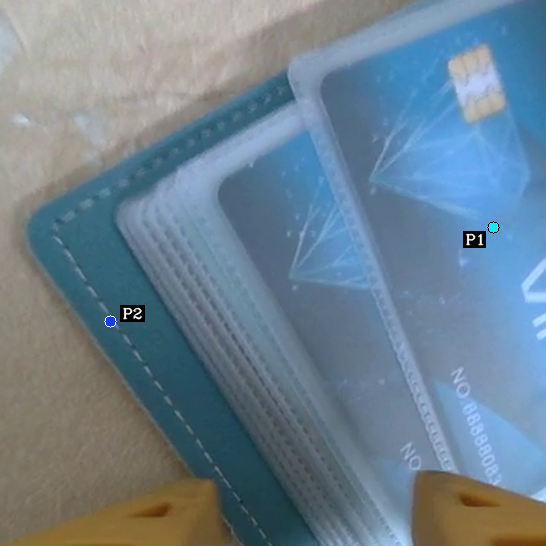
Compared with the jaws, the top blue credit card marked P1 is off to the right.
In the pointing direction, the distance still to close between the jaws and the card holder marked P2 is 0.8cm.
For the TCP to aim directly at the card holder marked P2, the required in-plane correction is 3.0cm left and 2.8cm up.
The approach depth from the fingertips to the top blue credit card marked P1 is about 3.1cm.
